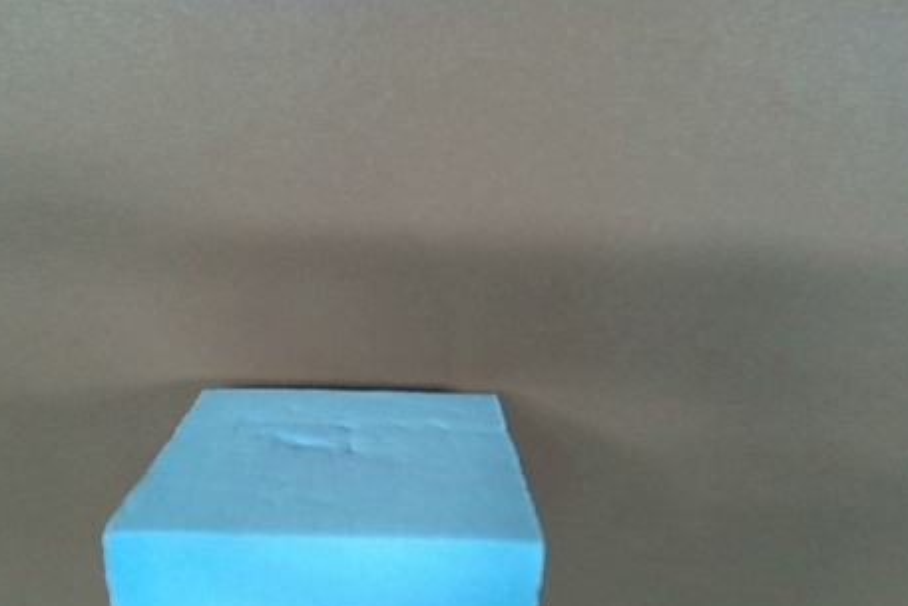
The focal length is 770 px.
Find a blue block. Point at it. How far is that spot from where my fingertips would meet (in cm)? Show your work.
Where the fingertips would meet: at (346, 598), depth ≈ 16.4 cm
Blue block: at (323, 559), depth ≈ 10.3 cm
Ahead = object depth - fingertip depth = 10.3 - 16.4 = -6.1 cm
Right of the fingertips ≈ 0.1 cm
Down from the fingertips ≈ -2.7 cm
Distance = √(ahead² + right² + down²) = √((-6.1)² + 0.1² + (-2.7)²) = 6.7 cm
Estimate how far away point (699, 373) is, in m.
0.174
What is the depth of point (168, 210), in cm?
16.4
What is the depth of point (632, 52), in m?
0.157
